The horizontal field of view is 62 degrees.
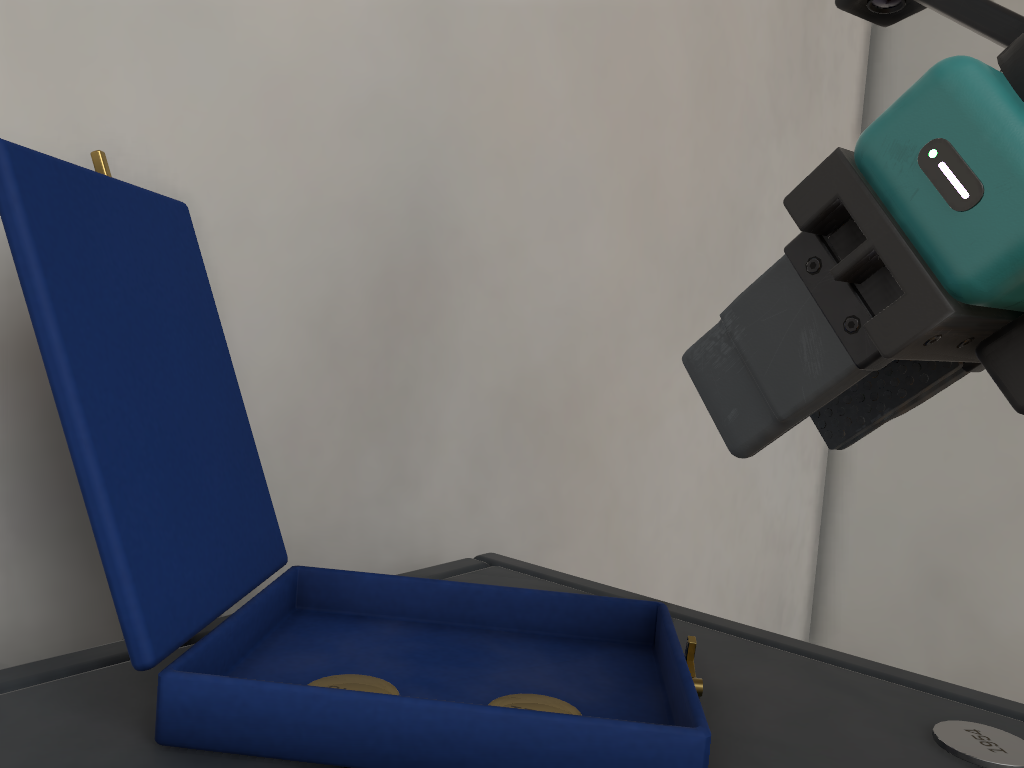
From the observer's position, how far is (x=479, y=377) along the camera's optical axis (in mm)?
559

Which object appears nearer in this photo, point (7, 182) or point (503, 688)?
point (7, 182)

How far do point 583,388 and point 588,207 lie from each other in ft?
0.449

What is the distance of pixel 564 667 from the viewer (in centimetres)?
32.2

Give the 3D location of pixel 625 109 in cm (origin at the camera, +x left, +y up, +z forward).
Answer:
(-8.9, 21.4, 66.6)

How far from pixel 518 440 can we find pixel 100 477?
0.374m

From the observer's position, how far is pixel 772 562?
1019 mm

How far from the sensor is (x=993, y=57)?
3.358 feet

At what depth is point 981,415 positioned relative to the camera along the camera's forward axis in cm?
103.0

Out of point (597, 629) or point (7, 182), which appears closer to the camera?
point (7, 182)

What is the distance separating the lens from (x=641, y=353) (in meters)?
0.723

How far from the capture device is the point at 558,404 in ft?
2.079

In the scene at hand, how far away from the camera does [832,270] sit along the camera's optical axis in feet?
0.709

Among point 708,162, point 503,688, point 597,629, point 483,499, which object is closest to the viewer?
point 503,688

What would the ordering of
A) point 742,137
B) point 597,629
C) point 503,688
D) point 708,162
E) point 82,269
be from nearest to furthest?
1. point 82,269
2. point 503,688
3. point 597,629
4. point 708,162
5. point 742,137

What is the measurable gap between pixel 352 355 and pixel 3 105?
0.202 metres

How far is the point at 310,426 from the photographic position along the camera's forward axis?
454 millimetres

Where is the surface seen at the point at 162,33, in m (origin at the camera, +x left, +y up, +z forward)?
(0.151, 0.152, 0.370)

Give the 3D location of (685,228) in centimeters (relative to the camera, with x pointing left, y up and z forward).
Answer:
(-15.5, 13.9, 76.3)

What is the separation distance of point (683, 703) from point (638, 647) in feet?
0.276

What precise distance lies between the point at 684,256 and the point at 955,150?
58.1cm

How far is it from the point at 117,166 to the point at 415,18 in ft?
0.666

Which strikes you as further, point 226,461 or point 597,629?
point 597,629
